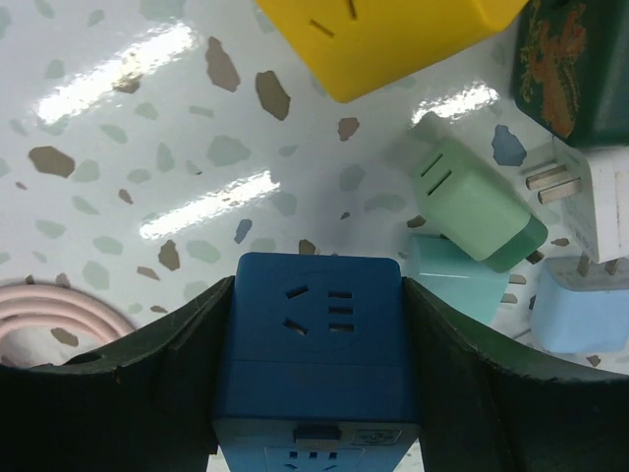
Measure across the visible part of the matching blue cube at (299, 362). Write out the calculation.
True size ≈ 5.4 cm
Edge pixels: (222, 362), (412, 362)
Apparent size = 412 - 222 = 190 px
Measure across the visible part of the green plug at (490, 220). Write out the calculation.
True size ≈ 5.8 cm
Edge pixels: (422, 160), (528, 255)
Apparent size = √((528 - 422)² + (255 - 160)²) = 142 px
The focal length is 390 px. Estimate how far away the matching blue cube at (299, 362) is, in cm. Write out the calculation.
Distance = focal length × true size / apparent size = 390 × 5.4 / 190 = 11.1 cm
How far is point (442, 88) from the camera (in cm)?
15.5
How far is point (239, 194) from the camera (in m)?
0.187
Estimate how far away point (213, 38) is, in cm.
15.0
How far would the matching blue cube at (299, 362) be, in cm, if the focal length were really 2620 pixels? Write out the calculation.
Distance = focal length × true size / apparent size = 2620 × 5.4 / 190 = 74.5 cm
